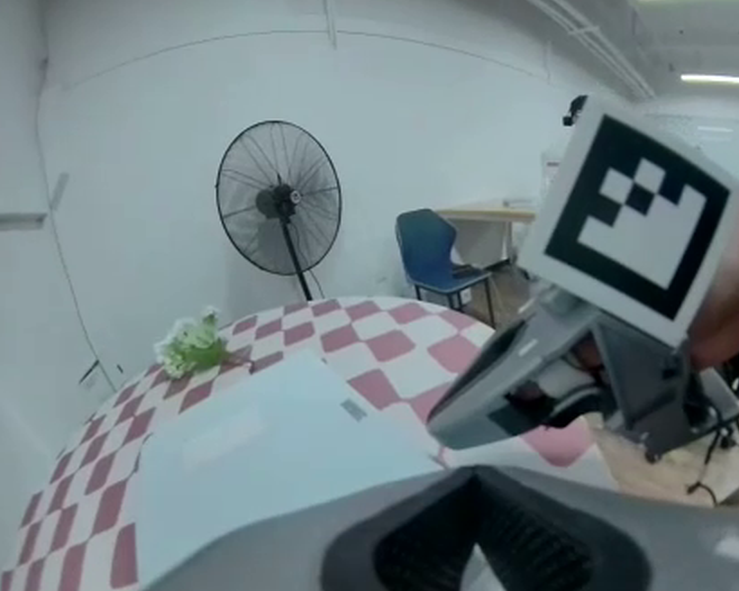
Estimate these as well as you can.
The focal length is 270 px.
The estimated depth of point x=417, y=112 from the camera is 74.7 inches.
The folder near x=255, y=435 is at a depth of 9.3 inches.
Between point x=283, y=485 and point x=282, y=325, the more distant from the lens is point x=282, y=325.
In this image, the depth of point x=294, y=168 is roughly 56.1 inches.
